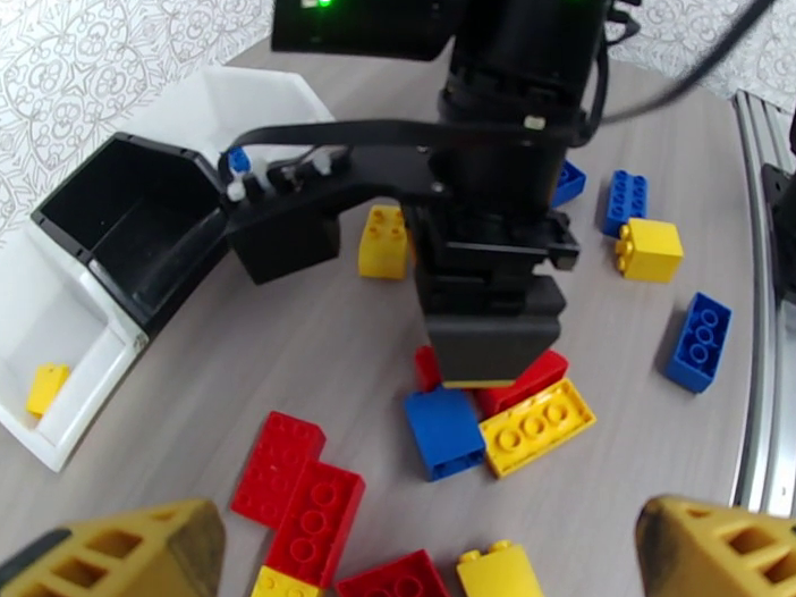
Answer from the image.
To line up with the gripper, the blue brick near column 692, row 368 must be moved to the left in this image.
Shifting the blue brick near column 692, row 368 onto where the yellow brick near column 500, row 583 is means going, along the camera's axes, 131 millimetres left, 88 millimetres down and 69 millimetres back.
